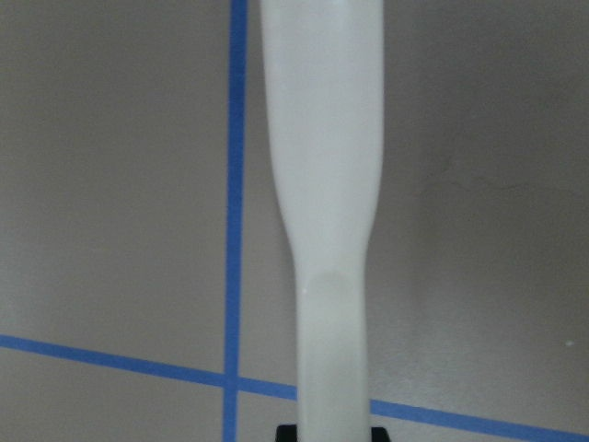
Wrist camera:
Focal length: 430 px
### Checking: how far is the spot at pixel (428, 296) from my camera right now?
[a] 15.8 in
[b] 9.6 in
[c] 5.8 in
b

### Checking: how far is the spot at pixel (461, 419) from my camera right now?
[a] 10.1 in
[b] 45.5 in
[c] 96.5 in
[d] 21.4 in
a

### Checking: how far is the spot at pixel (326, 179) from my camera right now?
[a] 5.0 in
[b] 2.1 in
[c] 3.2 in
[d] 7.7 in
a

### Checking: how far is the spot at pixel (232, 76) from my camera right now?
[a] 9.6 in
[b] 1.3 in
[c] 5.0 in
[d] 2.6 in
a

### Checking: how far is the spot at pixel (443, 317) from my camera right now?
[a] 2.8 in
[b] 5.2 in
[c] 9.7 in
c

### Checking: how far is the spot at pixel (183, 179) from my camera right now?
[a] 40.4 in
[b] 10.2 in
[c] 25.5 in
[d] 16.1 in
b

